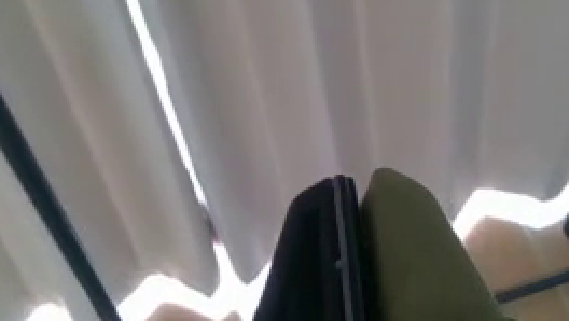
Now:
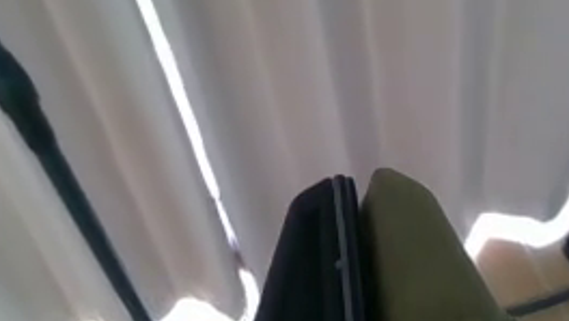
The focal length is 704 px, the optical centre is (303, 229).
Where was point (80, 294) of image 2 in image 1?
[39, 273]
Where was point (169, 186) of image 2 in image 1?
[131, 144]
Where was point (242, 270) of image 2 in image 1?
[215, 242]
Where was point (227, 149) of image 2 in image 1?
[196, 102]
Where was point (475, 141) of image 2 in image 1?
[470, 103]
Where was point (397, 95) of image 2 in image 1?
[386, 46]
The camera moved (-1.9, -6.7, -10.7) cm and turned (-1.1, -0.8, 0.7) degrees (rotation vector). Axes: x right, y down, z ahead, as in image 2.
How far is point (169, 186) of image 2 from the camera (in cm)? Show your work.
Match in image 1: (131, 144)
Lens distortion: small
Corrected for the turn = (131, 144) rotated by (1.1, 0.8, -0.7) degrees = (140, 133)
Parallax in y = 133 - 186 = -53 px
Pixels from centre = 133 - 229 = -96 px
Depth = (focal length × move down - pixels from centre × move ahead) / parallax = (704 × (-6.7) - (-96) × (-10.7)) / (-53) = (-4716.8 - 1027.2) / (-53) = -5744 / (-53) = 108.4 cm
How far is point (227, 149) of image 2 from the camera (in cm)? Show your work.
Match in image 1: (196, 102)
Lens distortion: small
Corrected for the turn = (196, 102) rotated by (1.1, 0.8, -0.7) degrees = (204, 90)
Parallax in y = 90 - 149 = -59 px
Pixels from centre = 90 - 229 = -139 px
Depth = (focal length × move down - pixels from centre × move ahead) / parallax = (704 × (-6.7) - (-139) × (-10.7)) / (-59) = (-4716.8 - 1487.3) / (-59) = -6204.1 / (-59) = 105.2 cm
